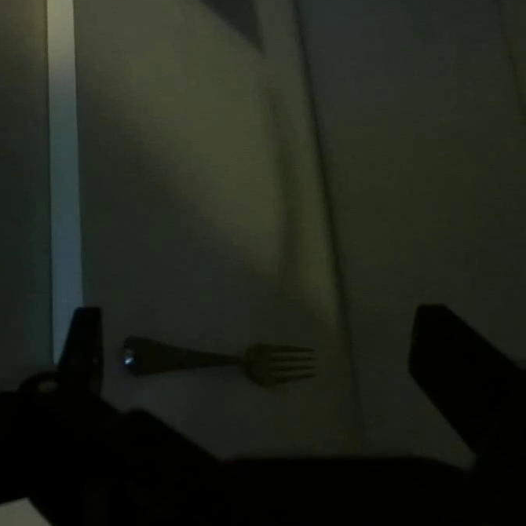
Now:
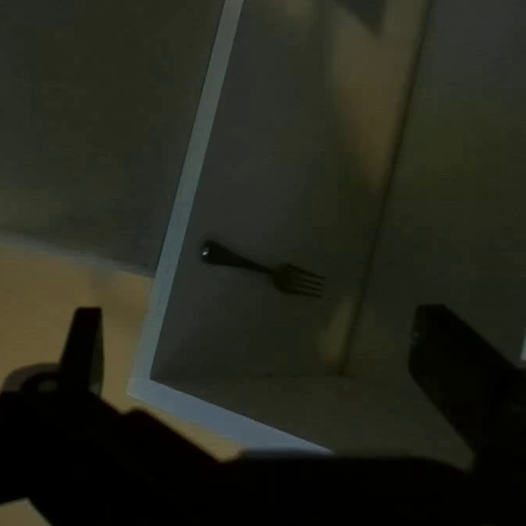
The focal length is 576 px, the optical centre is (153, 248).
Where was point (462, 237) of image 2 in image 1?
[439, 253]
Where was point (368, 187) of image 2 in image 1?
[313, 227]
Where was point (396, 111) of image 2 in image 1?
[309, 139]
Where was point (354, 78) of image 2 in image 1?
[254, 98]
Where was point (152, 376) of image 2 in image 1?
out of view
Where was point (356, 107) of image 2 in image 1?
[268, 132]
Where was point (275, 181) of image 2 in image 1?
[204, 232]
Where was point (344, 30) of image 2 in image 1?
[224, 40]
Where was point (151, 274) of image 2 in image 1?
hidden
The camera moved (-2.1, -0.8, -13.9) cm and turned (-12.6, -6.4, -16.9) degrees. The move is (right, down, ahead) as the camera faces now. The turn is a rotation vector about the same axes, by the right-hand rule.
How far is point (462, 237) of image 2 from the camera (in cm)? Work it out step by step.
In image 1: (439, 253)
Lens distortion: small
Without the rotation = (439, 253) rotated by (12.6, 6.4, 16.9) degrees = (530, 223)
Parallax in x = 530 - 462 = 68 px
Pixels from centre = 530 - 153 = 377 px
Depth = (focal length * move right - pixels from centre * move ahead) / parallax = (576 * (-2.1) - 377 * (-13.9)) / 68 = (-1209.6 - (-5240.3)) / 68 = 4030.7 / 68 = 59.3 cm
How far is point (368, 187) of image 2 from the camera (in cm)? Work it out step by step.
In image 1: (313, 227)
Lens distortion: small
Without the rotation = (313, 227) rotated by (12.6, 6.4, 16.9) degrees = (407, 157)
Parallax in x = 407 - 368 = 39 px
Pixels from centre = 407 - 153 = 254 px
Depth = (focal length * move right - pixels from centre * move ahead) / parallax = (576 * (-2.1) - 254 * (-13.9)) / 39 = (-1209.6 - (-3530.6)) / 39 = 2321 / 39 = 59.5 cm
